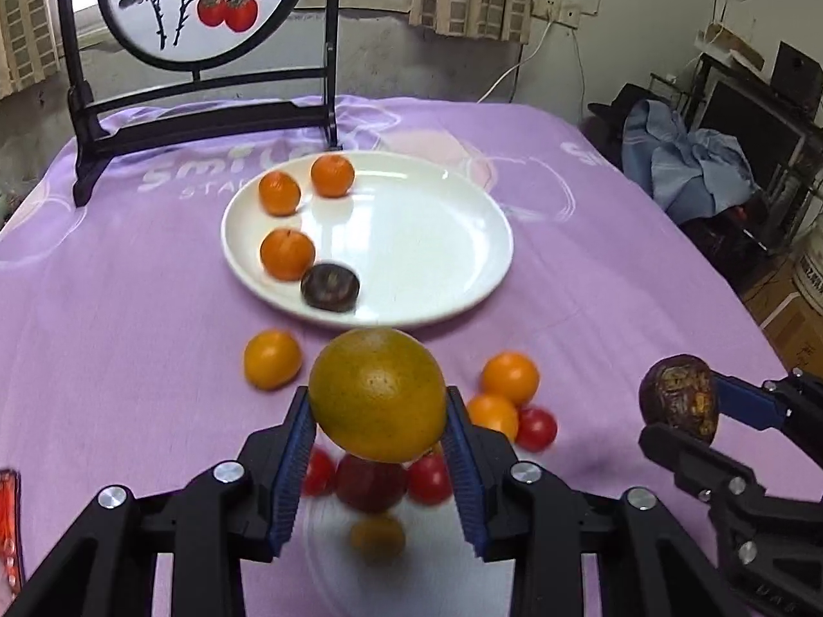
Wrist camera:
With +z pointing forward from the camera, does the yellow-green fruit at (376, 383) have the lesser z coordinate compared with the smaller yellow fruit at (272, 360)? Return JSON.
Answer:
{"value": "yes"}
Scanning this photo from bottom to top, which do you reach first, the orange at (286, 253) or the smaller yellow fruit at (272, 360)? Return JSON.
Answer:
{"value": "the smaller yellow fruit"}
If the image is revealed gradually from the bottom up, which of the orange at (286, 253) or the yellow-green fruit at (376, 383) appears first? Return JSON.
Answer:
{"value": "the yellow-green fruit"}
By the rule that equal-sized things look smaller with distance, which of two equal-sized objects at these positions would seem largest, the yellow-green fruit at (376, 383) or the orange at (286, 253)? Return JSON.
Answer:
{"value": "the yellow-green fruit"}
